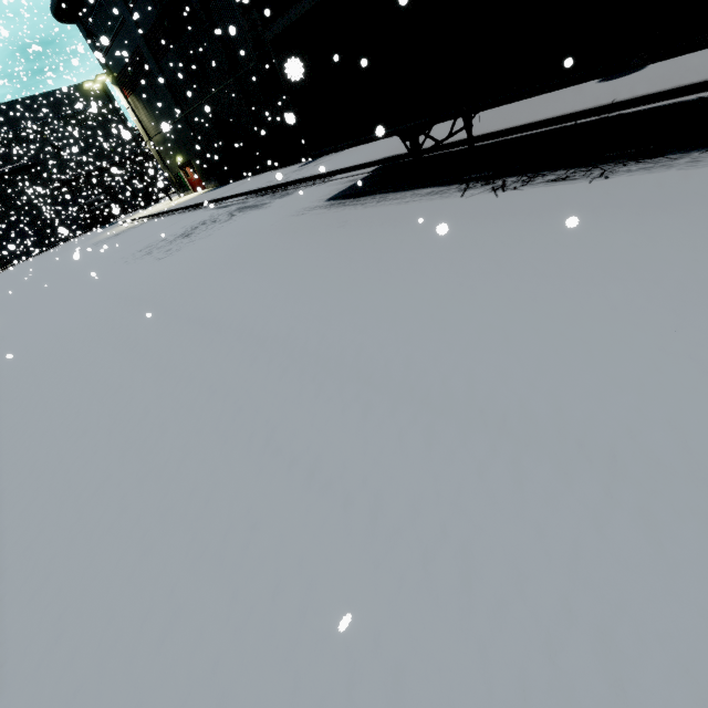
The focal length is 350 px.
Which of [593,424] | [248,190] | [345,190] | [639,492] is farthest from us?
[248,190]

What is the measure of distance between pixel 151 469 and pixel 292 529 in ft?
6.07

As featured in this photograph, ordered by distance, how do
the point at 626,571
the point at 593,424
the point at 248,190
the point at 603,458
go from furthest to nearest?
1. the point at 248,190
2. the point at 593,424
3. the point at 603,458
4. the point at 626,571

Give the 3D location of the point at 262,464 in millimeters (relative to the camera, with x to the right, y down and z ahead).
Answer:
(-760, 917, 2949)

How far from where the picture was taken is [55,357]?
24.1ft

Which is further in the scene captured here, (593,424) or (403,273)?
(403,273)

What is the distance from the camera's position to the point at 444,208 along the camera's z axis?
255 inches

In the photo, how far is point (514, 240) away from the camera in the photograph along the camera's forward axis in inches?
179

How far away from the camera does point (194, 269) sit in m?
9.43

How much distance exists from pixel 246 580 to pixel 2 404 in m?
6.86

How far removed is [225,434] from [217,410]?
44cm

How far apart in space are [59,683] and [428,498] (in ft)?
8.05

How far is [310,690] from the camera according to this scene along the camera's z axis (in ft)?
5.51

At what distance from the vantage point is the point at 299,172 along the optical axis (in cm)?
1678

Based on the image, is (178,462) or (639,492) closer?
(639,492)

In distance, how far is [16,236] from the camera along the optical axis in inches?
1764

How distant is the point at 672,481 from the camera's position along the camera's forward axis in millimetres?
1854

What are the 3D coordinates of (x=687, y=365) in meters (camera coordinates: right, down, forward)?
(2.21, 0.08, 2.34)

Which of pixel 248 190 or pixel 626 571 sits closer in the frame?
pixel 626 571

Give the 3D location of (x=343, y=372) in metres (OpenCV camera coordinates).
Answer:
(-0.11, 0.18, 3.56)

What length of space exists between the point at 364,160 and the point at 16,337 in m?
12.1

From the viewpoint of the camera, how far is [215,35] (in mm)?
18844

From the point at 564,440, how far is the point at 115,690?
2.98 meters
